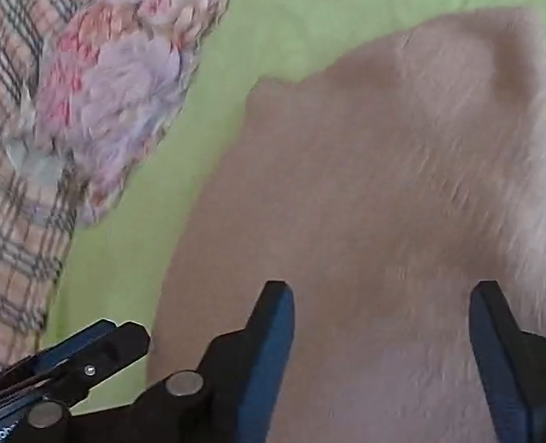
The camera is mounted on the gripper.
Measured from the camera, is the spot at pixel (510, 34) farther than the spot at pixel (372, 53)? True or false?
False.
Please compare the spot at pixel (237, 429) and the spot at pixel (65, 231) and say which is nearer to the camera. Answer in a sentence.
It's the spot at pixel (237, 429).
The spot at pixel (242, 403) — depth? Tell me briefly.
Maybe 83mm.
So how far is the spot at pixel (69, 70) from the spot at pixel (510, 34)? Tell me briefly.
Roughly 611mm.
